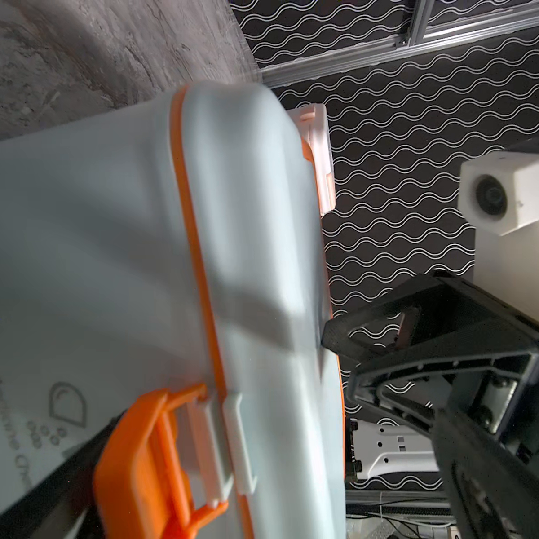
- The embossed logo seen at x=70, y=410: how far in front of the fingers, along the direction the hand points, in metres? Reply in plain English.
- Depth-wise, along the approach, the embossed logo seen at x=70, y=410 lies in front of the fingers by 0.013 metres.
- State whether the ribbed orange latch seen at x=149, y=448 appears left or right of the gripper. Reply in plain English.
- Aligning the TCP with the ribbed orange latch seen at x=149, y=448 requires a shift to the left.
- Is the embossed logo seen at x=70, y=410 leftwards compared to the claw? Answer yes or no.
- Yes
